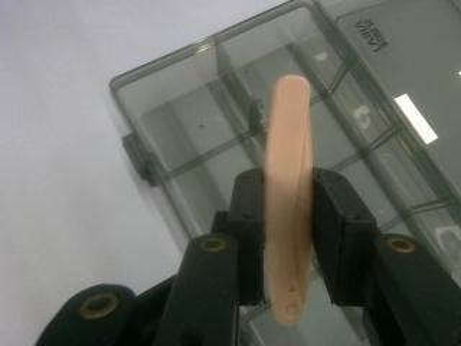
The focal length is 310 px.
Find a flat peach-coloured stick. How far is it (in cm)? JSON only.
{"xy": [288, 136], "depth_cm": 8.2}
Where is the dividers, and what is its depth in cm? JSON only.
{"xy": [242, 136], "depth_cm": 20.5}
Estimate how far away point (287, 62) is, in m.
0.221
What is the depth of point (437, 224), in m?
0.191
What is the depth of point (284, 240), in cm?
8.8
